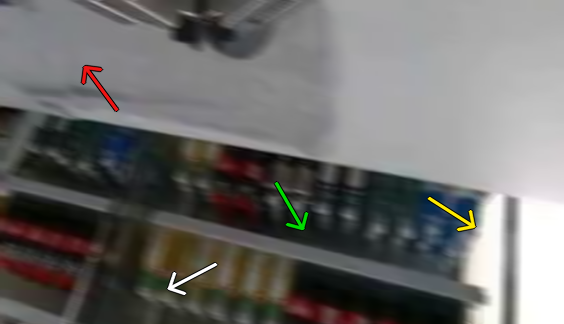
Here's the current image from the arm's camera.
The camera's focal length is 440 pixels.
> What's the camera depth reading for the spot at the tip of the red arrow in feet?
around 1.4 ft
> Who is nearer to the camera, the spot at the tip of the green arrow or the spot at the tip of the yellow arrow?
the spot at the tip of the yellow arrow
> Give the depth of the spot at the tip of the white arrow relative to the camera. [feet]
around 4.0 ft
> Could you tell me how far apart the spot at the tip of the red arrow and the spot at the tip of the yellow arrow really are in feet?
around 3.5 ft
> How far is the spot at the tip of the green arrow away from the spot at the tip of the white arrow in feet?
around 1.4 ft
